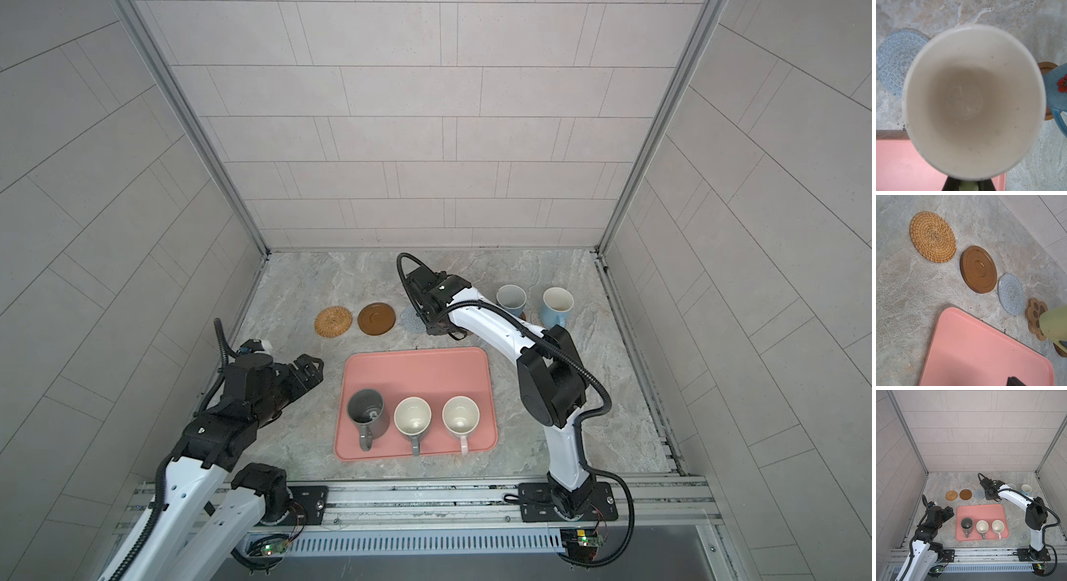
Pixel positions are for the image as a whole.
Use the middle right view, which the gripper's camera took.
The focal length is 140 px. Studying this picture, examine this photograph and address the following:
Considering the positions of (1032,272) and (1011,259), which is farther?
(1032,272)

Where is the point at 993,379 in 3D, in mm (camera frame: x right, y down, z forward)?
(44, 175, 313)

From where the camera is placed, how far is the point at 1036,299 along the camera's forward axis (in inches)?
19.62

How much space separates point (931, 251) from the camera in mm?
281

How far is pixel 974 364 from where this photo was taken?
0.289 meters

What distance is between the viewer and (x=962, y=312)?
0.286m

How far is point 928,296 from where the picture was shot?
258 millimetres

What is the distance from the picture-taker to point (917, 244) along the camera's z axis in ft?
0.867

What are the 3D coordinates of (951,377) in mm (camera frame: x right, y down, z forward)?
(-37, 145, 248)

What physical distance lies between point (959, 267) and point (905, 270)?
126mm

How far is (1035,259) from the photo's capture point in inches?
22.81

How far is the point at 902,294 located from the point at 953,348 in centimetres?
13.1

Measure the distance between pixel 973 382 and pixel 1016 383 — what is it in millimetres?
225

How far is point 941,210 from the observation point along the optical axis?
335 millimetres

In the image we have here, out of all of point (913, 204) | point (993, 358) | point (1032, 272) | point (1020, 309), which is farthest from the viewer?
point (1032, 272)

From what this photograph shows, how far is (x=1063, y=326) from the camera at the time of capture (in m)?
0.388

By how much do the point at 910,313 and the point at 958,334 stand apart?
0.329 ft

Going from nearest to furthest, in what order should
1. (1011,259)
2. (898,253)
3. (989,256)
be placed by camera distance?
(898,253) → (989,256) → (1011,259)

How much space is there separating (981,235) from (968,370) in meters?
0.312

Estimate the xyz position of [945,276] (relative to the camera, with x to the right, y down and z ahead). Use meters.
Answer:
(-0.056, -0.027, 0.296)

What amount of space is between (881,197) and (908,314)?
0.679 feet

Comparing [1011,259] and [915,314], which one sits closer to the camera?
[915,314]

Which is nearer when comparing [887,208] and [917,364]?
[917,364]
